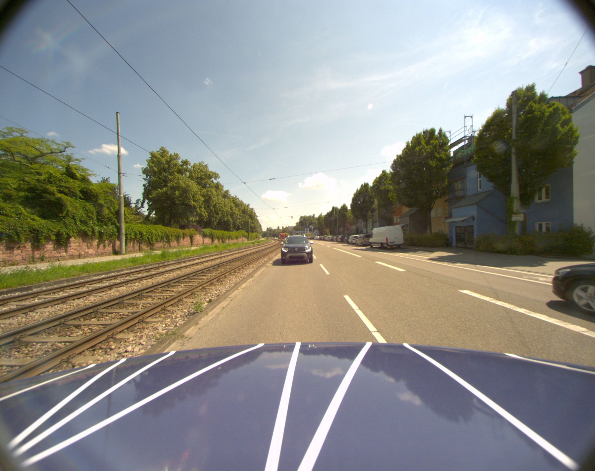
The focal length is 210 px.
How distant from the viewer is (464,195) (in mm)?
21176

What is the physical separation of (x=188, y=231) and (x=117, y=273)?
21183 millimetres

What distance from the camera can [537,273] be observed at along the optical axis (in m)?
9.01

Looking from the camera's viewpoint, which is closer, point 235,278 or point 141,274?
point 235,278

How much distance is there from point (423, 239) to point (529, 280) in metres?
16.6

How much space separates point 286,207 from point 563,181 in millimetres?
25542

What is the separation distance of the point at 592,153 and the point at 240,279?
2314 cm

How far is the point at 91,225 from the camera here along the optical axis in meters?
14.8

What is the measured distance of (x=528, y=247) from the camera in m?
13.2

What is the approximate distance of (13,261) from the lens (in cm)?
1079

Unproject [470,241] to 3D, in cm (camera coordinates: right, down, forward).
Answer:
(1553, 37, 1888)

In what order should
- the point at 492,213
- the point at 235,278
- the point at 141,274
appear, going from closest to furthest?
the point at 235,278, the point at 141,274, the point at 492,213

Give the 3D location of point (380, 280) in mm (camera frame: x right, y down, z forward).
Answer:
(2922, 1510, 7510)

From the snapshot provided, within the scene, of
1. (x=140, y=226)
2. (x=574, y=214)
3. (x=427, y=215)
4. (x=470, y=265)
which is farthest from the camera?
(x=427, y=215)

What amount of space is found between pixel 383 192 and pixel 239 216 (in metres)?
48.7

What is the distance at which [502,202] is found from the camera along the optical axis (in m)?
17.9

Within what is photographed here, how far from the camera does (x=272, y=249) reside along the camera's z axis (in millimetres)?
28027

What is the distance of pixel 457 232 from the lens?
20.4m

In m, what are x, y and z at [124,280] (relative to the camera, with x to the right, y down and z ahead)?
(-7.61, 1.86, 9.15)

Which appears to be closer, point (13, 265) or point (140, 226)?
point (13, 265)

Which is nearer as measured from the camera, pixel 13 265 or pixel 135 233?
pixel 13 265

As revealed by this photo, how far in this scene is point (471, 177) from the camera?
20.3 metres

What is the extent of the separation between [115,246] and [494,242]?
2896cm
